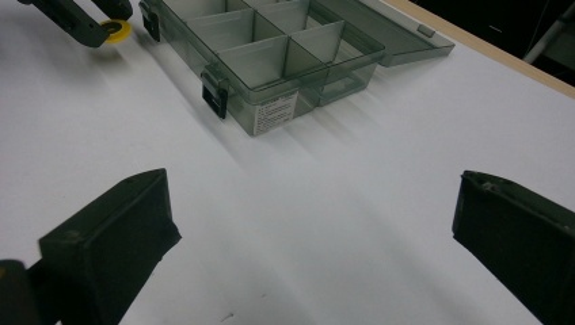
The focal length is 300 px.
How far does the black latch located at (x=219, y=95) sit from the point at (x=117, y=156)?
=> 7.5 cm
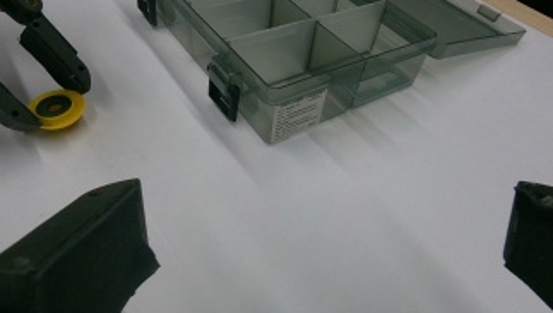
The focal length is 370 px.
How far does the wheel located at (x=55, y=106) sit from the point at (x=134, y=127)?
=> 4.1 cm
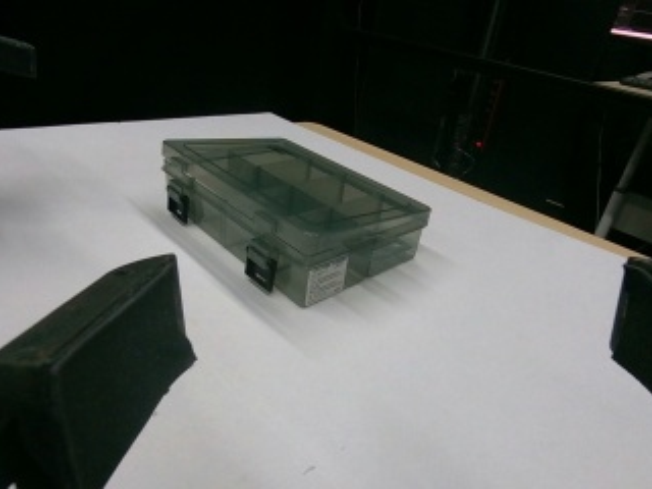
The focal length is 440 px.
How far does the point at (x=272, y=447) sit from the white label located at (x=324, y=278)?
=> 11.7 cm
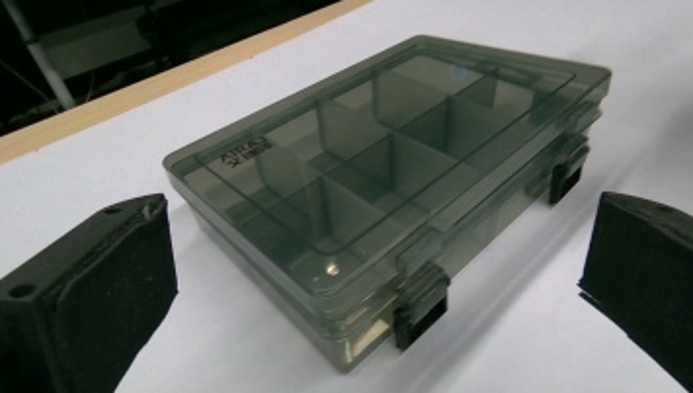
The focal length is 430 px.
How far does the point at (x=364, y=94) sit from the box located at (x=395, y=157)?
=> 7.6 cm
